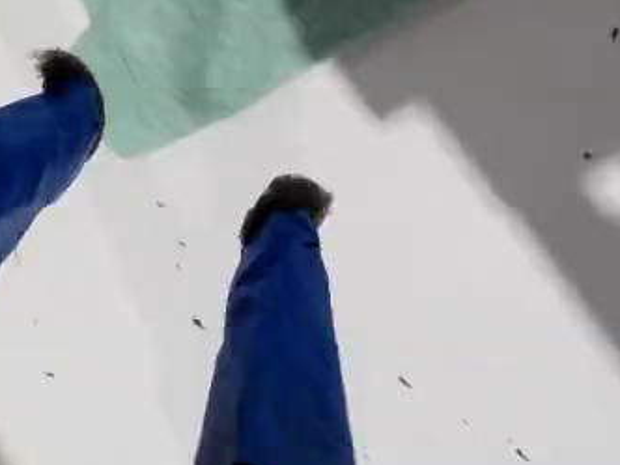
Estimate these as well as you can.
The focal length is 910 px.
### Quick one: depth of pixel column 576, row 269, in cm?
21.7

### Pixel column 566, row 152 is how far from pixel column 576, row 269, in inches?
1.1

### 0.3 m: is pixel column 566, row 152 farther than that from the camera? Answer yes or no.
No.

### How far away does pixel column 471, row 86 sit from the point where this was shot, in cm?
21.1

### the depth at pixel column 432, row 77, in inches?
8.5

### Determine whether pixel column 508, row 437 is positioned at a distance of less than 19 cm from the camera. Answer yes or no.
No.

